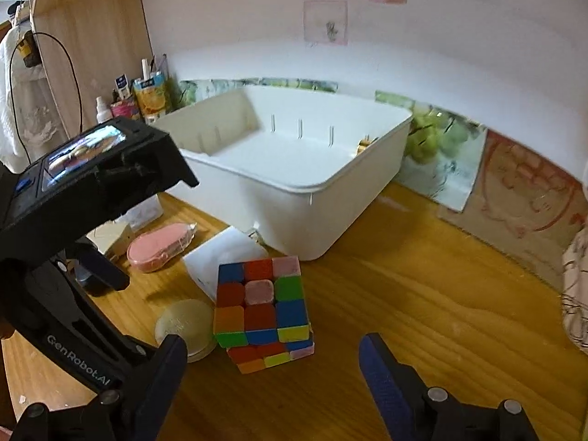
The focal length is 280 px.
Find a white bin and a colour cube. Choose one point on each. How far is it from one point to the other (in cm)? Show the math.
White bin: at (273, 159), depth ≈ 40.0 cm
Colour cube: at (260, 316), depth ≈ 16.1 cm
Difference across the image ≈ 18.4 cm
Depth difference = 40.0 − 16.1 = 23.9 cm
Total distance = √(difference across the image² + depth difference²) = √(18.4² + 23.9²) = 30.2 cm
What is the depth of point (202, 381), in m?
0.190
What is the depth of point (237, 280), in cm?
18.1
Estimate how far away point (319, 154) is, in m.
0.397
